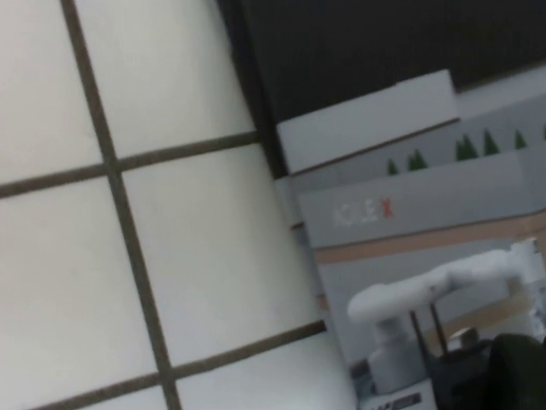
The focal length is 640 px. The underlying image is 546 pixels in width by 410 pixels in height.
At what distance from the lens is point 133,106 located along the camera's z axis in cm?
16.0

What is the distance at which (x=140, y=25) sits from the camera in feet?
0.53

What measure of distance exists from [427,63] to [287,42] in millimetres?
40

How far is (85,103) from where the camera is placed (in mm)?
157

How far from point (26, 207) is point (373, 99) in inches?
3.67

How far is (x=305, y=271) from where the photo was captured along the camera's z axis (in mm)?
172

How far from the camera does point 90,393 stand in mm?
152

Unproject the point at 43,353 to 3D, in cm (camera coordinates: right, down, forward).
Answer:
(-5.4, 3.5, 15.1)

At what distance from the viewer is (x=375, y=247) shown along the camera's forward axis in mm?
173

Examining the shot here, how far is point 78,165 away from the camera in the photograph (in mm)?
156

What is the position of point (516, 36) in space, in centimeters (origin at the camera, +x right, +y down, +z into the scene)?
(6.9, -4.8, 18.2)

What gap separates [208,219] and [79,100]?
0.04 meters

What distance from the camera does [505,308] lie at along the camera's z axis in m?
0.17

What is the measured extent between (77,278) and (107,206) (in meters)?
0.02

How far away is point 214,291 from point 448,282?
0.06 meters

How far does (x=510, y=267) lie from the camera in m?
0.17

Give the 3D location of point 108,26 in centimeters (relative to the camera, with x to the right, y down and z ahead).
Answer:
(-4.0, -4.3, 16.0)
